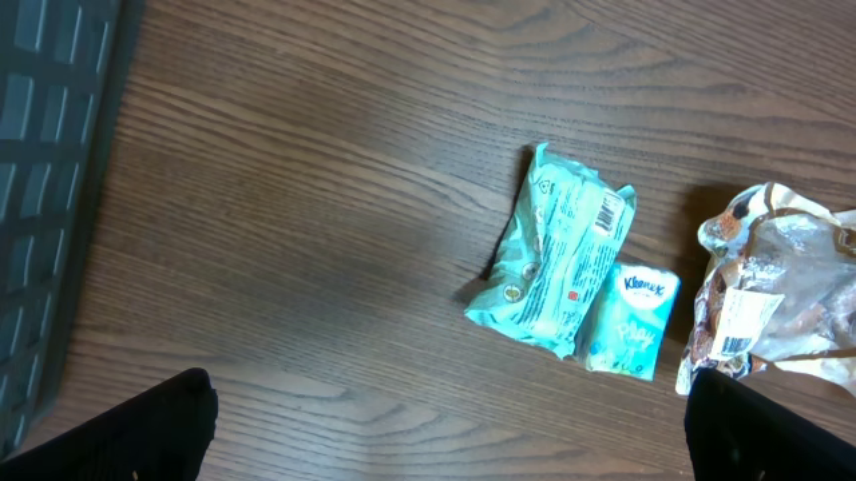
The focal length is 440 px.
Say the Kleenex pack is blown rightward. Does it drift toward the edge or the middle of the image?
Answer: the edge
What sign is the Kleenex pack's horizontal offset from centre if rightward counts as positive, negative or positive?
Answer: positive
